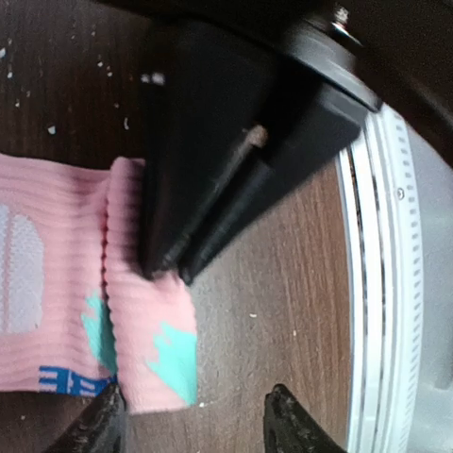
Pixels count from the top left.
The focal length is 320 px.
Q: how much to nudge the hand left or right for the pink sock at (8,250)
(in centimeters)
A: Left 6.2 centimeters.
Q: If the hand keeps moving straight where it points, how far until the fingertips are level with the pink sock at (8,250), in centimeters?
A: About 1.8 centimeters.
